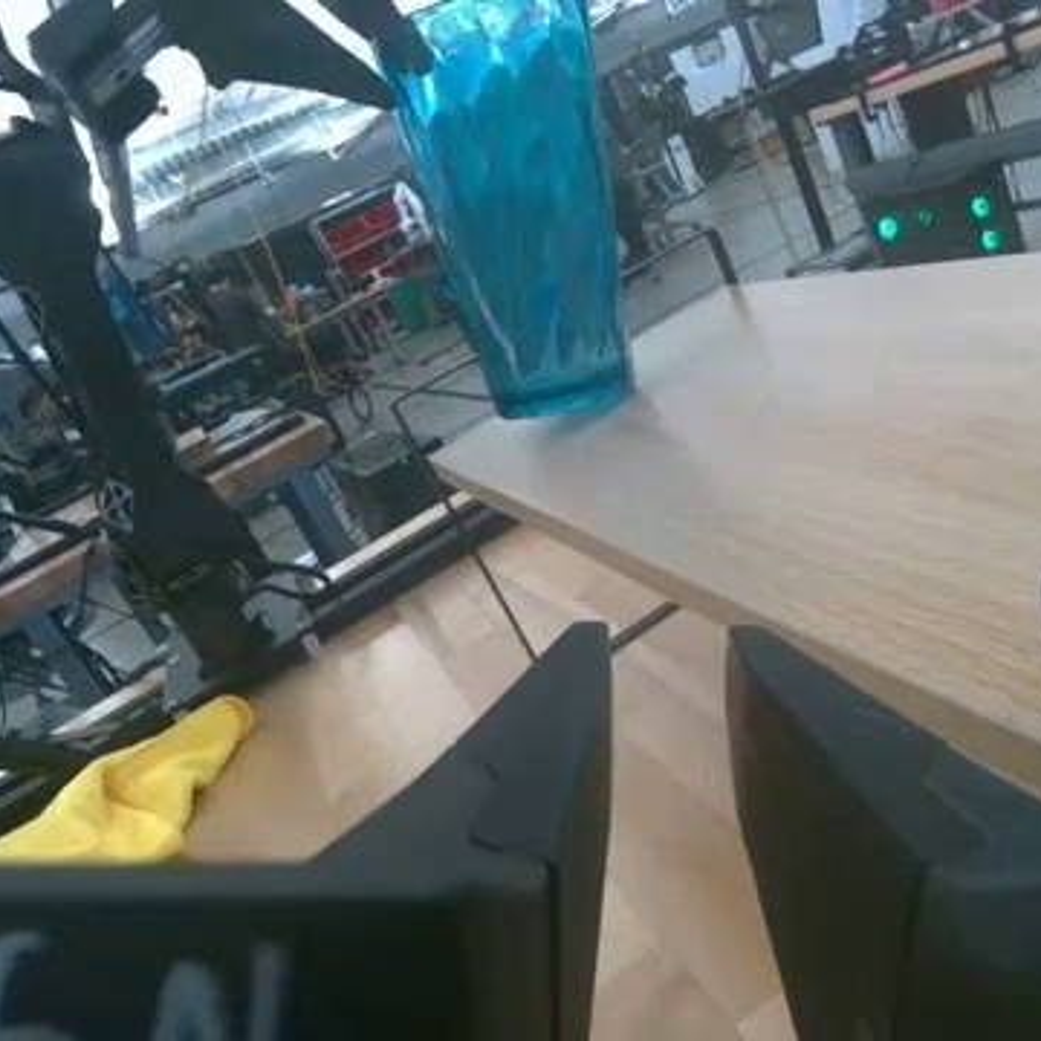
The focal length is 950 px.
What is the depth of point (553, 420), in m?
0.437
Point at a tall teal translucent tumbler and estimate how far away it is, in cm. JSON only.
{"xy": [495, 117], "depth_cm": 37.7}
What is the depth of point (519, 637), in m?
0.605
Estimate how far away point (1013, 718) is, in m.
0.136
